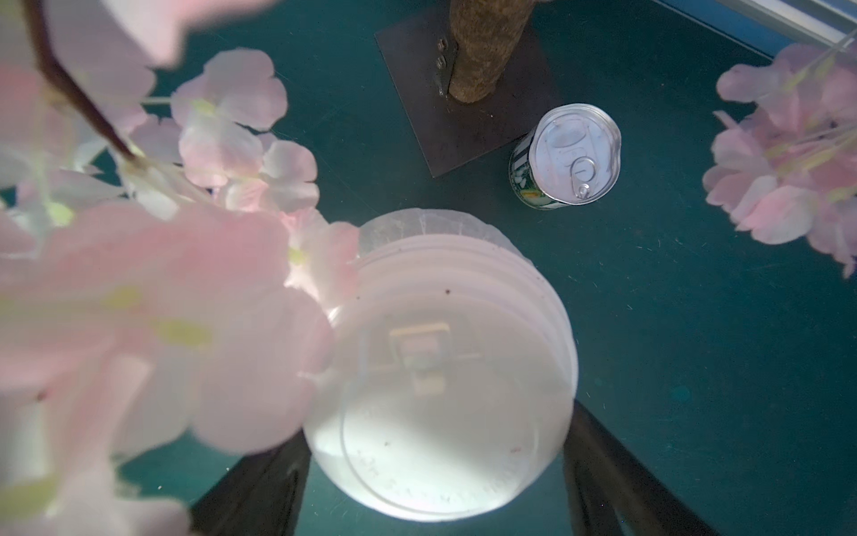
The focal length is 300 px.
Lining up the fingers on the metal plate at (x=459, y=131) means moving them 3.0 cm to the right and 6.0 cm up.
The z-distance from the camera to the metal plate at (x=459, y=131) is 29.8 cm.
